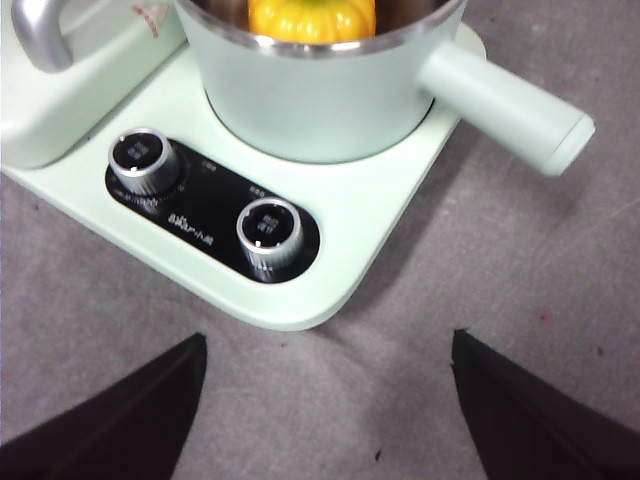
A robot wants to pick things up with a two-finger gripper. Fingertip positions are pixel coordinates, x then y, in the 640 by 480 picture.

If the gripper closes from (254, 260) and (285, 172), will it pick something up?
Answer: No

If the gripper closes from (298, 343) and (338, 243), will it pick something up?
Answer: No

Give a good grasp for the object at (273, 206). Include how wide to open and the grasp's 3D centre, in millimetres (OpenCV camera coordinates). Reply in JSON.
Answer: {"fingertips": [[221, 249], [320, 227]], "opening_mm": 55, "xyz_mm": [-30, 0, 243]}

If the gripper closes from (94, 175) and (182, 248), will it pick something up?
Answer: No

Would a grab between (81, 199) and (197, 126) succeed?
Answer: No

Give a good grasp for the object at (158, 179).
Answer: [[109, 135], [189, 205]]

